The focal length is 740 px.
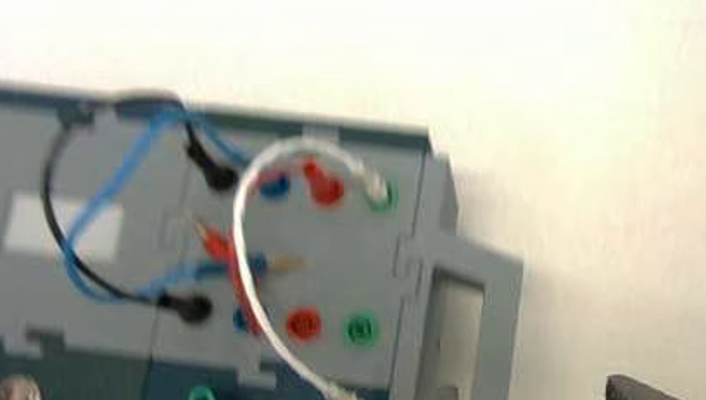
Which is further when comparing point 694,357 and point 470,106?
point 470,106

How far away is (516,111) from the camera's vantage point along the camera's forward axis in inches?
15.72

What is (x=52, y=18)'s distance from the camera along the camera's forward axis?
46.9cm

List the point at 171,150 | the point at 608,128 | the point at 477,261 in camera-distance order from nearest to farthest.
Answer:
the point at 477,261
the point at 171,150
the point at 608,128

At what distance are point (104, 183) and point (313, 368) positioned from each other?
0.121 m

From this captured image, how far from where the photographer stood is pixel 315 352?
0.973 ft

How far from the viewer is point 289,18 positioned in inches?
17.38

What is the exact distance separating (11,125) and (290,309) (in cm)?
15.0

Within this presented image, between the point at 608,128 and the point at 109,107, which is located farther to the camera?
the point at 608,128

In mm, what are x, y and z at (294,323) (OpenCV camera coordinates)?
(-22, 50, 300)

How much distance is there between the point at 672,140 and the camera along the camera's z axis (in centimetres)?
37.8

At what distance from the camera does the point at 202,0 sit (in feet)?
1.492

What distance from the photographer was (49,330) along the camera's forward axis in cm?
32.1

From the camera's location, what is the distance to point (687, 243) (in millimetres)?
360

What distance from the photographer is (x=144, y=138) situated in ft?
1.108

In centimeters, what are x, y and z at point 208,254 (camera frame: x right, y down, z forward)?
(-5.7, 2.3, 31.4)

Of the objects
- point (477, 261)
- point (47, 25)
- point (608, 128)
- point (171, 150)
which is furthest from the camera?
point (47, 25)

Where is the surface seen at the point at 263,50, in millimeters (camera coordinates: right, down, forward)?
(-47, -82, 438)

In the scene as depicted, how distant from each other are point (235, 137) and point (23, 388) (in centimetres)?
13.3

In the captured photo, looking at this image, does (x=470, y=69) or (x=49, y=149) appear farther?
(x=470, y=69)

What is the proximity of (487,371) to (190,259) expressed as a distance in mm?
131

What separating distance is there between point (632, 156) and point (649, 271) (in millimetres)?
64

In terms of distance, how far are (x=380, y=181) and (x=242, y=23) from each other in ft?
0.616
